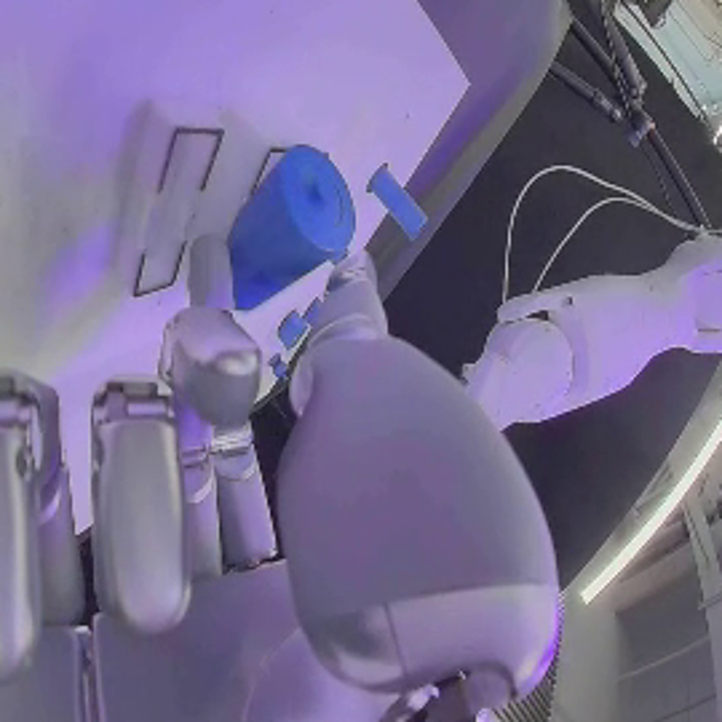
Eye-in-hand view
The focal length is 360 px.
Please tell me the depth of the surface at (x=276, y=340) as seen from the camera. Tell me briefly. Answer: Around 0.303 meters.
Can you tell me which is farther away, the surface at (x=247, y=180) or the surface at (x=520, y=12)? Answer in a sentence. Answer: That would be the surface at (x=520, y=12).
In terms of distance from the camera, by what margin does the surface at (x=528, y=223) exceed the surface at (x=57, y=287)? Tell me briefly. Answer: 0.572 meters behind.
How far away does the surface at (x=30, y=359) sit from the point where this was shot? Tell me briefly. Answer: Estimated at 0.092 meters.
